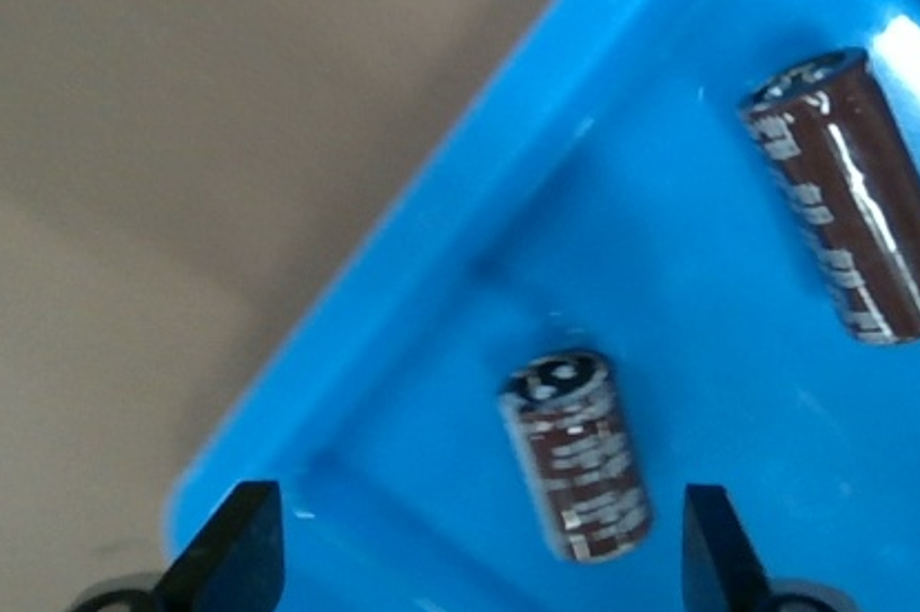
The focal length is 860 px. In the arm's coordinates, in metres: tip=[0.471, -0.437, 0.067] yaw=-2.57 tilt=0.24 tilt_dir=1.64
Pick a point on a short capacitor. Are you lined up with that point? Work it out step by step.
Short capacitor: at (577, 451)
Where the gripper would land: (513, 422)
Gap right in the picture ≈ 0.016 m
Gap up in the picture ≈ -0.004 m
Picture right, in the arm's axes = (cos(yaw), sin(yaw)) = (cos(-2.57), sin(-2.57)) = (-0.841, -0.541)
Picture up, in the arm's axes = (-sin(yaw), cos(yaw)) = (0.541, -0.841)
Move = gap right * picture right + gap up * picture up = 0.016 * (-0.841, -0.541) + (-0.004) * (0.541, -0.841) = (-0.016, -0.005) m
Target = tip + move = (0.471, -0.437) + (-0.016, -0.005) = (0.455, -0.442) m
Distance to move = sqrt((-0.016)^2 + (-0.005)^2) = 0.017 m
Lined up (within 0.02 m)? 0.017 < 0.02, so yes
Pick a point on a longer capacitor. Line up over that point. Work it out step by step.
Longer capacitor: at (854, 196)
Where the gripper would land: (513, 422)
Gap right in the picture ≈ 0.073 m
Gap up in the picture ≈ 0.059 m
Picture right, in the arm's axes = (cos(yaw), sin(yaw)) = (cos(-2.57), sin(-2.57)) = (-0.841, -0.541)
Picture up, in the arm's axes = (-sin(yaw), cos(yaw)) = (0.541, -0.841)
Move = gap right * picture right + gap up * picture up = 0.073 * (-0.841, -0.541) + 0.059 * (0.541, -0.841) = (-0.029, -0.089) m
Target = tip + move = (0.471, -0.437) + (-0.029, -0.089) = (0.442, -0.526) m
Distance to move = sqrt((-0.029)^2 + (-0.089)^2) = 0.094 m
Already lined up (within 0.02 m)? 0.094 >= 0.02, so no
